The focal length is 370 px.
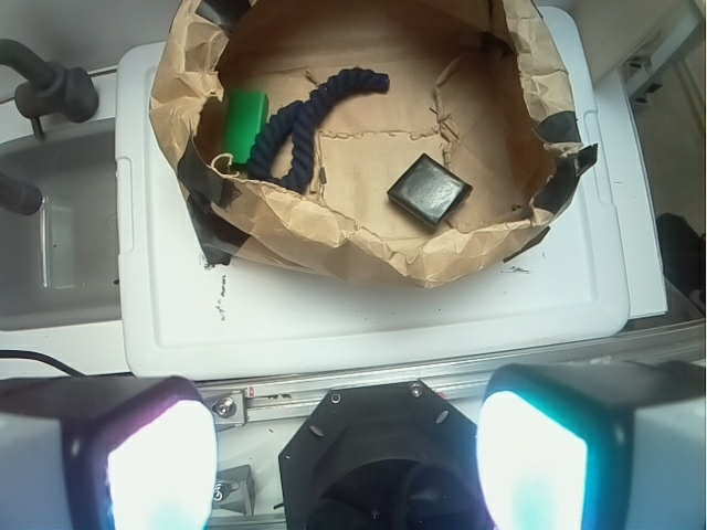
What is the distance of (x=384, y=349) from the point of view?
0.290 metres

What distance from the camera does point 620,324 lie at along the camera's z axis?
286mm

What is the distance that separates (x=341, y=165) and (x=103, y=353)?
0.269 m

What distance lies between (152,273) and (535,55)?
30.9 cm

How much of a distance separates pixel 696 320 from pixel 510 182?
20.9 cm

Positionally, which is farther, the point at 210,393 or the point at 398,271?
the point at 210,393

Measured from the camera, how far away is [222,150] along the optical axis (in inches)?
11.40

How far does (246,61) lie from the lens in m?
0.308

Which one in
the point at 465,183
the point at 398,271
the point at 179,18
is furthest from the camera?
the point at 465,183

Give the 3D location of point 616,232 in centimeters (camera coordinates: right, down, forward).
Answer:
(23.7, -3.2, 29.2)

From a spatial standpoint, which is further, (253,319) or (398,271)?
(253,319)

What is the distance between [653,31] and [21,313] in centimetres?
60.2

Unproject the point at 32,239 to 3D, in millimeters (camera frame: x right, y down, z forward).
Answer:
(-335, -35, 378)

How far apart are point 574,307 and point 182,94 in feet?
1.067

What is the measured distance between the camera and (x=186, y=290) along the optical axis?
0.973 ft

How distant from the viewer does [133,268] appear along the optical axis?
0.298 m

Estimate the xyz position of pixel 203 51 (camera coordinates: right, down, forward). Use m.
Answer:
(-0.078, -0.130, 0.208)

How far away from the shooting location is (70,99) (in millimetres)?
310

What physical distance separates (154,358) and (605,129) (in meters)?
0.428

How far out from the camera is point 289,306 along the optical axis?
0.294 m

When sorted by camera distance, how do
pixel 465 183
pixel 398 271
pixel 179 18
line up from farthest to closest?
pixel 465 183, pixel 179 18, pixel 398 271

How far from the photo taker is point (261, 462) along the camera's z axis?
287 mm

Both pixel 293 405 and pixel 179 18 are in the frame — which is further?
pixel 293 405
